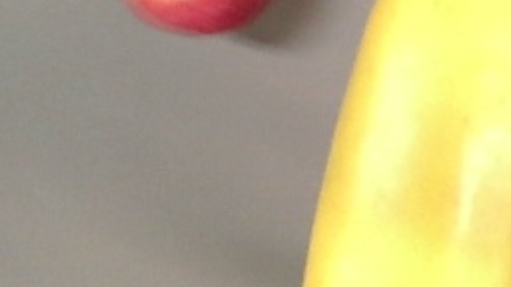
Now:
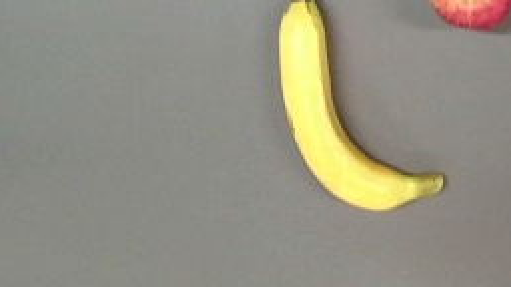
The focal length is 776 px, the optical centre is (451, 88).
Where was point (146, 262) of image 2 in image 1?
out of view
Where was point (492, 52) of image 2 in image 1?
[249, 71]
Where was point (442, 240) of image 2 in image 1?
out of view
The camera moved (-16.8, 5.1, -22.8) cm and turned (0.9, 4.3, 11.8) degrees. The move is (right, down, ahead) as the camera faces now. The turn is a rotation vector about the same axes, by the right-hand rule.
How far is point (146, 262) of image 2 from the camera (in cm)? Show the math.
Same point in image 1: out of view, so can't triangulate
Depth by eye ≈ 67.0 cm
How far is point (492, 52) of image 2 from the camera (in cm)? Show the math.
Same point in image 1: (249, 71)
Lens distortion: small
Corrected for the turn = (249, 71) rotated by (-0.9, -4.3, -11.8) degrees = (188, 132)
Disparity in x = 188 − 492 = -304 px
Pixels from centre = 188 − 451 = -263 px
Depth = (focal length × move right − pixels from centre × move ahead) ÷ disparity = (776 × (-16.8) − (-263) × (-22.8)) ÷ (-304) = (-13036.8 − 5996.4) ÷ (-304) = -19033.2 ÷ (-304) = 62.6 cm
